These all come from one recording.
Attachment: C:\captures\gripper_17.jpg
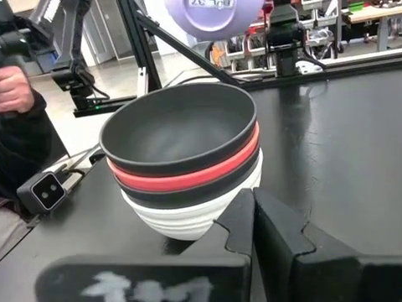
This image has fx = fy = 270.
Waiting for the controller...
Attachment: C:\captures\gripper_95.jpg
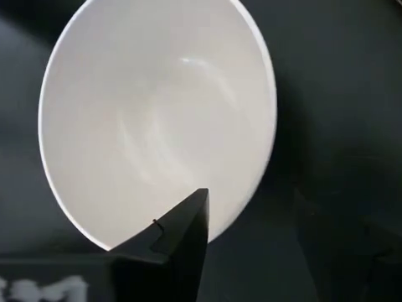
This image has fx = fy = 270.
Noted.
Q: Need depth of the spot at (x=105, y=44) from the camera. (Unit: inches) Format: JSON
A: {"answer_in": 6.7}
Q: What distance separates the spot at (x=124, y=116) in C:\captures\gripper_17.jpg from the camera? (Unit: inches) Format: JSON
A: {"answer_in": 11.3}
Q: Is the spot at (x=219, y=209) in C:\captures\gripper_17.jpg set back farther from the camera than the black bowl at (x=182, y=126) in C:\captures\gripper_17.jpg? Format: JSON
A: {"answer": false}
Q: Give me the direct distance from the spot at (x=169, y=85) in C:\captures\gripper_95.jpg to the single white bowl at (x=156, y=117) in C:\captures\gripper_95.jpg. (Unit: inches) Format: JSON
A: {"answer_in": 1.0}
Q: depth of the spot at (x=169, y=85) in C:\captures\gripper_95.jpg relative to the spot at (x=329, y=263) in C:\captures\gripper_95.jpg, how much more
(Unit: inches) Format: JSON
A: {"answer_in": 4.9}
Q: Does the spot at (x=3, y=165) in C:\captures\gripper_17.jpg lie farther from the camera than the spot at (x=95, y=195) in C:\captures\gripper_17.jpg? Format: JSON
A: {"answer": true}
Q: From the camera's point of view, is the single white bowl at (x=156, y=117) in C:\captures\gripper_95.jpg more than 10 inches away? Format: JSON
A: {"answer": false}
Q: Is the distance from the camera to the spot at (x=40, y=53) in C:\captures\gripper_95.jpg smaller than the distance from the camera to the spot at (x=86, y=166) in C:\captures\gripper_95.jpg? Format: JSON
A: {"answer": false}
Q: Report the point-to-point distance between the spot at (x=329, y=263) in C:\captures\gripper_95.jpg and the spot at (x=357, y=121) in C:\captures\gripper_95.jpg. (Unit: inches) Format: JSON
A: {"answer_in": 4.5}
